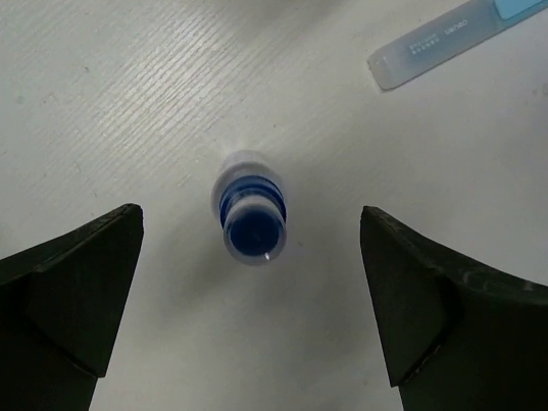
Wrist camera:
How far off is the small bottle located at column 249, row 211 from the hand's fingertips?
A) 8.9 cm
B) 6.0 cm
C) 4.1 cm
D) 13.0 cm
C
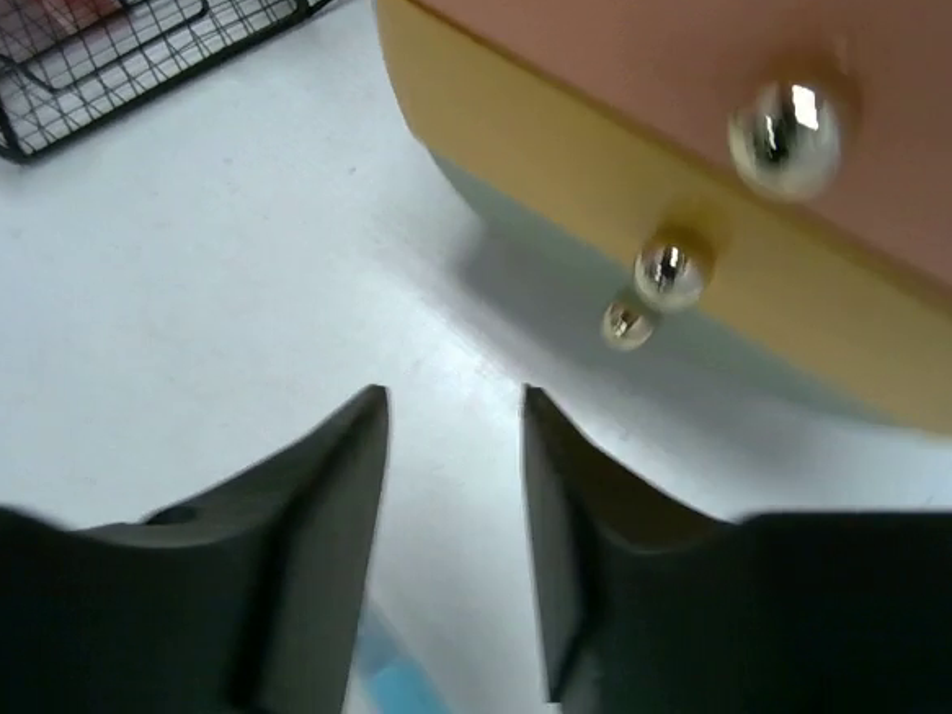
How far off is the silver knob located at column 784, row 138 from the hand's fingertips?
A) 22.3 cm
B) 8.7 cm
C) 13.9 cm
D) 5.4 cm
B
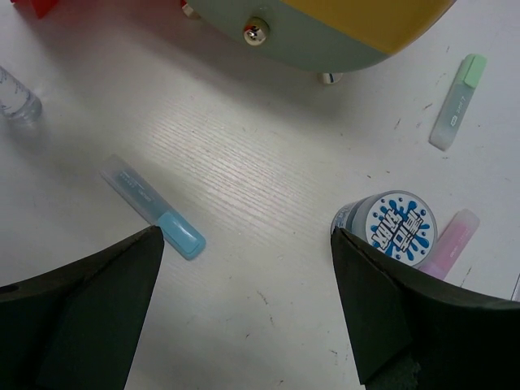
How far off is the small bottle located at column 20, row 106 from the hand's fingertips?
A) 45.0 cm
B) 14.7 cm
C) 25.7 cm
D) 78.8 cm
C
